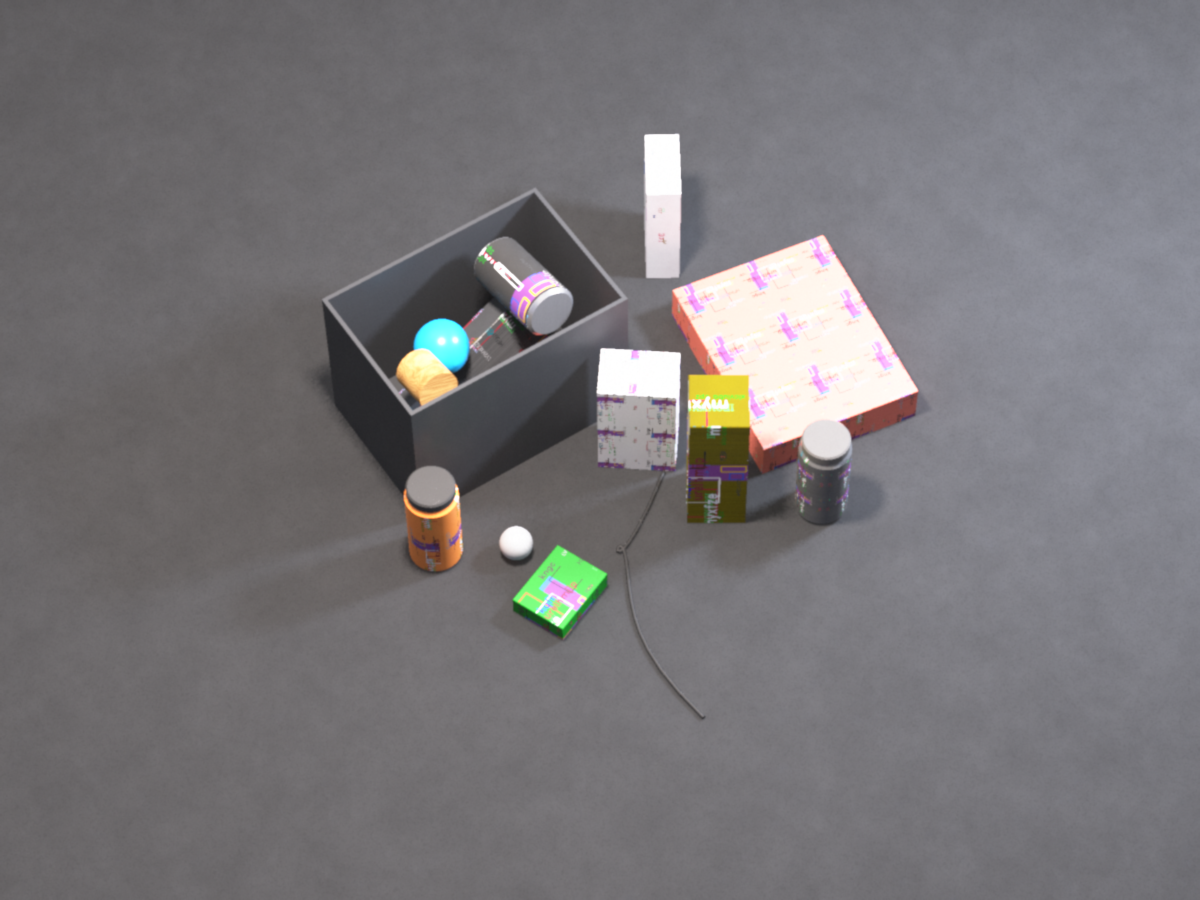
As the crow flies, the can seen at x=523, y=286 to the box seen at x=795, y=348 is 0.37 m.
A string stretched from the jar seen at x=433, y=518 to the spot at x=373, y=353 would measure 0.29 m.
The jar seen at x=433, y=518 appears at a camera distance of 4.01 m.
The distance from the spot at x=621, y=407 to the spot at x=1126, y=501 is 0.62 m.
Measured from the camera, the can seen at x=523, y=286 is 4.08 m away.
The box seen at x=795, y=348 lies at roughly 4.23 m from the camera.
The distance separating the spot at x=421, y=399 and the spot at x=494, y=348 is roughly 0.17 m.
